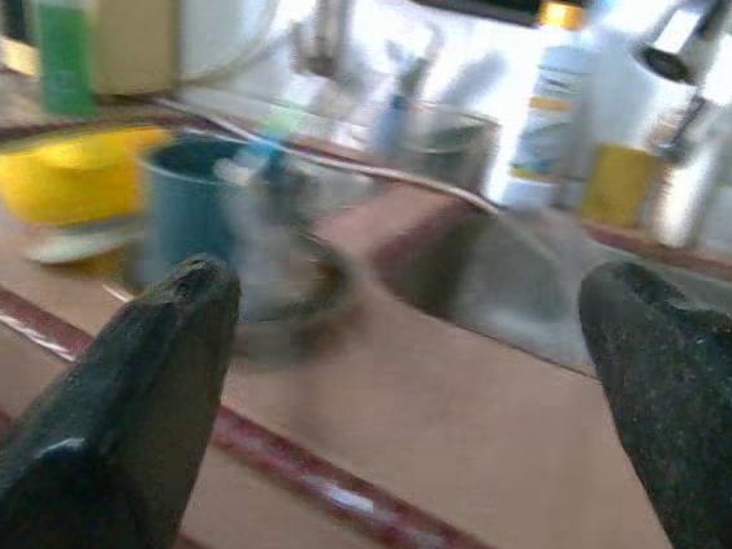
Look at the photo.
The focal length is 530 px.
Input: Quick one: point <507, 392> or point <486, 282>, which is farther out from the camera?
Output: Point <486, 282> sits farther back.
